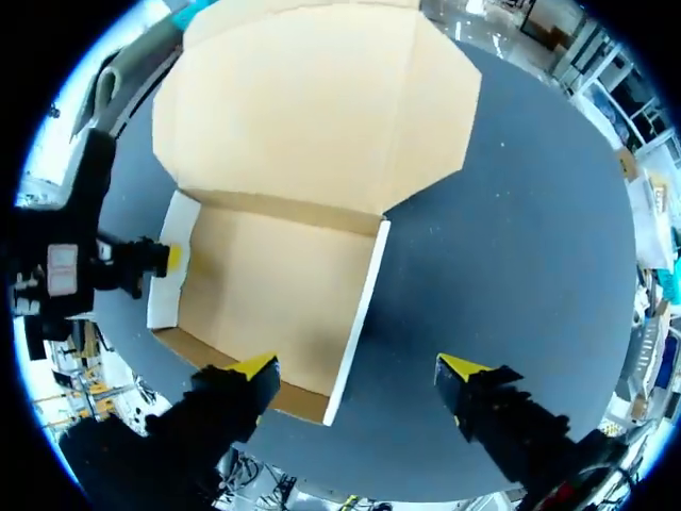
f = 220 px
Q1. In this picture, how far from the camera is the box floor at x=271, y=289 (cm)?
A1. 17.6 centimetres.

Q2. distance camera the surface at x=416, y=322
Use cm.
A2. 16.8 centimetres.

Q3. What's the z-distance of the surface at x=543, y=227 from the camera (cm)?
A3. 16.7 centimetres.

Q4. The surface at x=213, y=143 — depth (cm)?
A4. 11.8 centimetres.

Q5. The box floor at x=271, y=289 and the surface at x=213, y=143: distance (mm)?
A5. 127 millimetres.

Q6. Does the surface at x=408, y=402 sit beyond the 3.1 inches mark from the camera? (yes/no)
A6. Yes.

